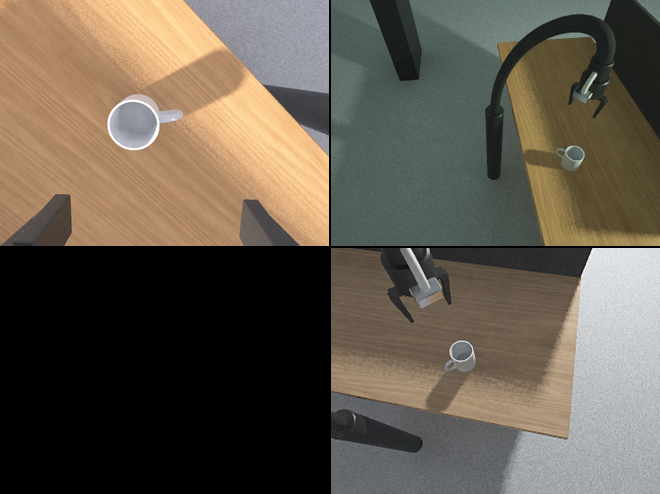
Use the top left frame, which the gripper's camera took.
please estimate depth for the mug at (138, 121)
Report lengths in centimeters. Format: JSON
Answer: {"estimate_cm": 42.2}
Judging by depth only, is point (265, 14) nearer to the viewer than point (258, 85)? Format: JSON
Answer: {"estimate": false}
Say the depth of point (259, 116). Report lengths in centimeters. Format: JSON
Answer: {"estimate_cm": 42.8}
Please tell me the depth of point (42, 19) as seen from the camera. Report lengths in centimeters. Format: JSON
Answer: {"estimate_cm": 39.0}
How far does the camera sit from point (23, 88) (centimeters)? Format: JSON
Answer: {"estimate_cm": 41.1}
